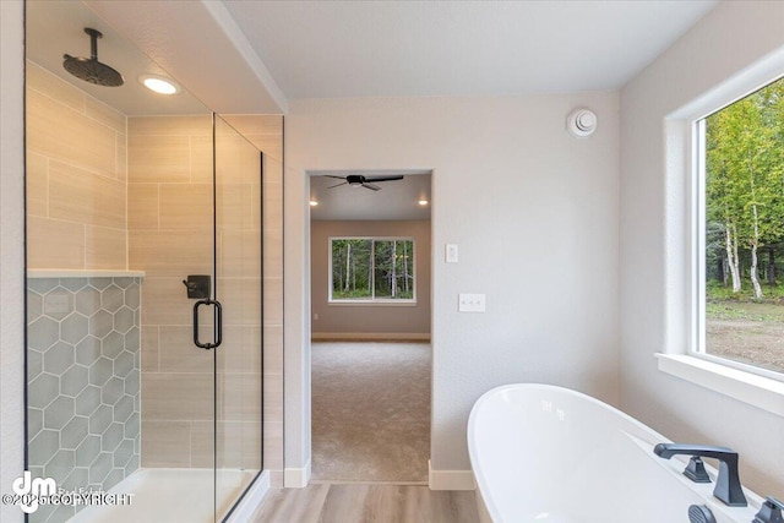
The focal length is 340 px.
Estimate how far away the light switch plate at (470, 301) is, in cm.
217.4
